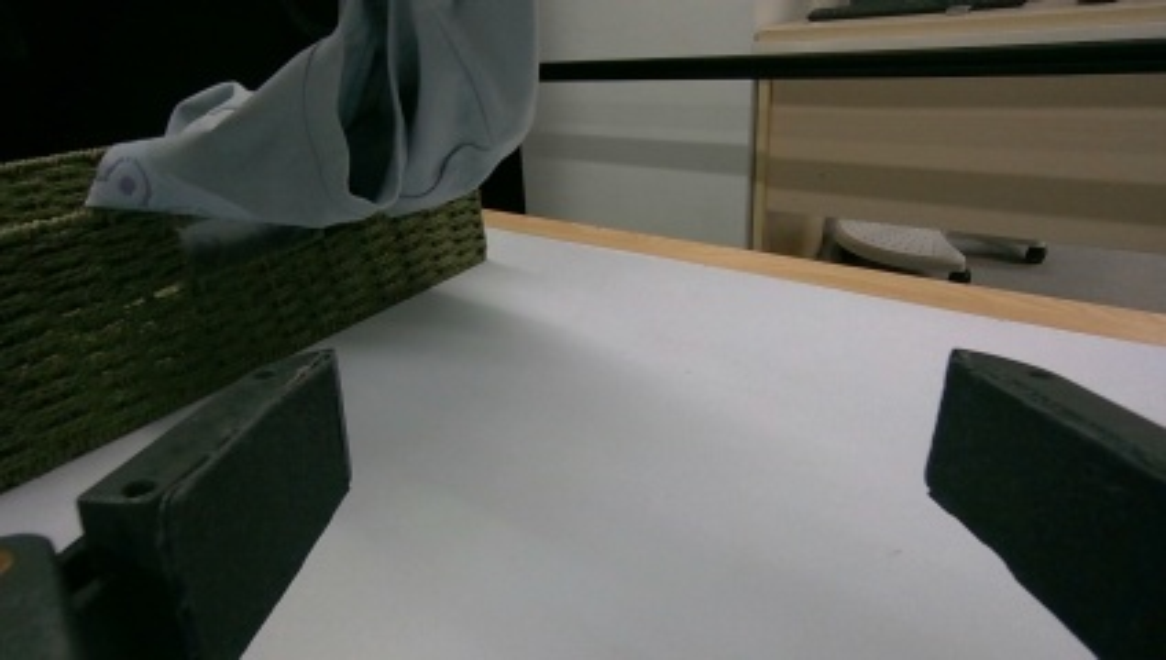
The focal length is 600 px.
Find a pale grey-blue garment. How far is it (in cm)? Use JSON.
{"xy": [378, 130], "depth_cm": 30.1}
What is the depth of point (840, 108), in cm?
127.3
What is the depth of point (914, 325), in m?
0.36
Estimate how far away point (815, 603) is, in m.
0.20
